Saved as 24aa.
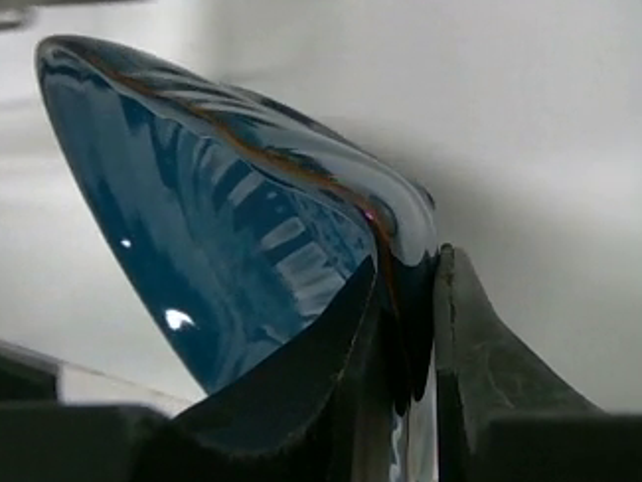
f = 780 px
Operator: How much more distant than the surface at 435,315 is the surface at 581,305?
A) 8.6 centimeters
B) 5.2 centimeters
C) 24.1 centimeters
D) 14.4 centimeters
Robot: D
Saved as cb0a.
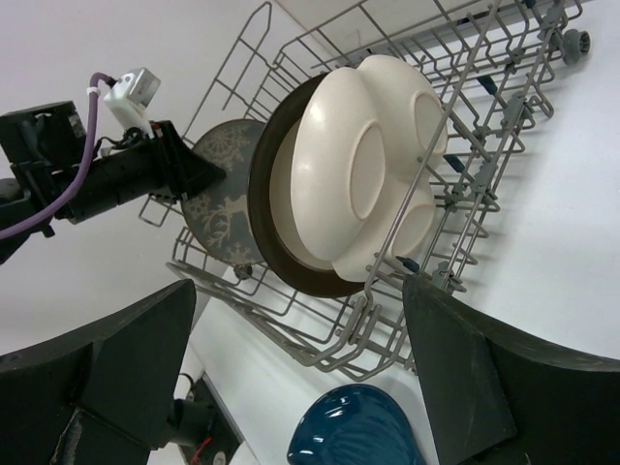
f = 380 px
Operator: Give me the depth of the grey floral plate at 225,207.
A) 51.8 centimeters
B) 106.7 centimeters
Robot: A
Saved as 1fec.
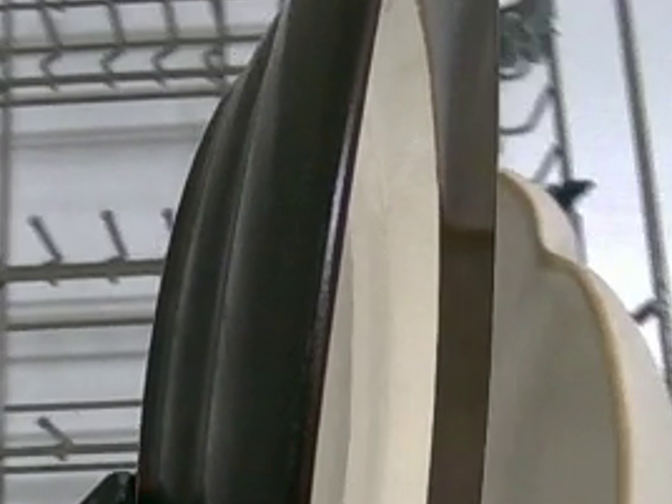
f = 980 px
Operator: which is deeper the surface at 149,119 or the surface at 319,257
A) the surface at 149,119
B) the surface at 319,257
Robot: A
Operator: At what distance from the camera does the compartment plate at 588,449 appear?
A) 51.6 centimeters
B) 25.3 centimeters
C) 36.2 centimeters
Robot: B
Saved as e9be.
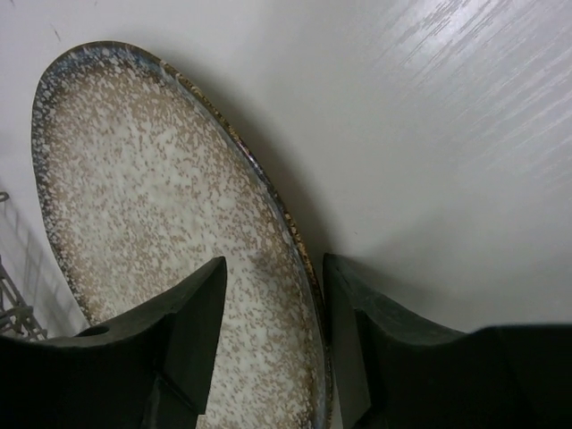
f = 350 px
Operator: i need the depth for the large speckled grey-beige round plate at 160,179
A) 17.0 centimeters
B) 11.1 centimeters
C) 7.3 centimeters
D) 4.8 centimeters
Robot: A
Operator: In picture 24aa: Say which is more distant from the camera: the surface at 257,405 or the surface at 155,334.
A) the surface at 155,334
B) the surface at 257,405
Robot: A
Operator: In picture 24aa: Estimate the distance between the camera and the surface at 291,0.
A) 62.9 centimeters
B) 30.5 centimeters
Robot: B
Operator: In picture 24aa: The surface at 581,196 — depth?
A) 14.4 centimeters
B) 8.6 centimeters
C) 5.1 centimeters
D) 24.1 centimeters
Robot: D
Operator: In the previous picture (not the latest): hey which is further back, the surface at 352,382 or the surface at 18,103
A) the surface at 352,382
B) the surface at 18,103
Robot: B
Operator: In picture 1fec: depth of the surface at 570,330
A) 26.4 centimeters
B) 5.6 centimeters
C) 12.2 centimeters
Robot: A
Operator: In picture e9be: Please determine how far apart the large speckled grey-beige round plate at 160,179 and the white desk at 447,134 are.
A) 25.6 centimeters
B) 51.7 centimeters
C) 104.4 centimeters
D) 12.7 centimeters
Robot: D
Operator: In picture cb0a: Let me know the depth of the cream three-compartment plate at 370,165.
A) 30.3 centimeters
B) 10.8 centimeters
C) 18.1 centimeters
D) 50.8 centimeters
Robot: A
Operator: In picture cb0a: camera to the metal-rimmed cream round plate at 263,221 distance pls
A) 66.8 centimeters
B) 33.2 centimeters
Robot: B
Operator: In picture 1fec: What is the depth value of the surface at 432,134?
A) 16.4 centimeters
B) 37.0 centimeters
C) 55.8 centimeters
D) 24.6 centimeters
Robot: D
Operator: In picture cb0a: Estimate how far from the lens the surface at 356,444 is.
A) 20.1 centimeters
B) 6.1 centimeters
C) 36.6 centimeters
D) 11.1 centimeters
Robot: C
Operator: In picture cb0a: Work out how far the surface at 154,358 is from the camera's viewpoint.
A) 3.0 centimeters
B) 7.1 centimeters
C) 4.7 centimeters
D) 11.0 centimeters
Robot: D
